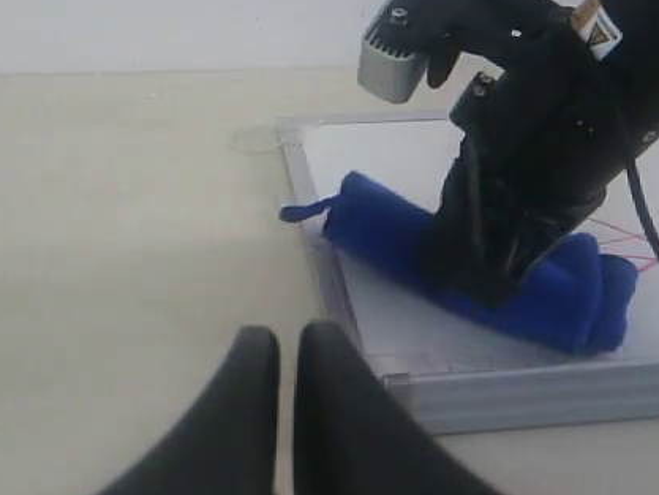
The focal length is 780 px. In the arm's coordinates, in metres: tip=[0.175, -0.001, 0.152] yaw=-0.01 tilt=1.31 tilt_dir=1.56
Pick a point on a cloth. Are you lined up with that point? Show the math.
Cloth: at (557, 298)
Where the gripper would land if lowered straight down: below the picture
Gap right in the picture ≈ 0.128 m
Gap up in the picture ≈ 0.205 m
Picture right, in the arm's axes = (cos(yaw), sin(yaw)) = (cos(-0.01), sin(-0.01)) = (1.000, -0.010)
Picture up, in the arm's axes = (-sin(yaw), cos(yaw)) = (0.010, 1.000)
Move = gap right × picture right + gap up × picture up = 0.128 × (1.000, -0.010) + 0.205 × (0.010, 1.000) = (0.130, 0.204) m
New position = tip + move = (0.175, -0.001) + (0.130, 0.204) = (0.305, 0.203) m
Distance to move = √(0.130² + 0.204²) = 0.242 m
Lined up (within 0.02 m)? 0.242 ≥ 0.02, so no
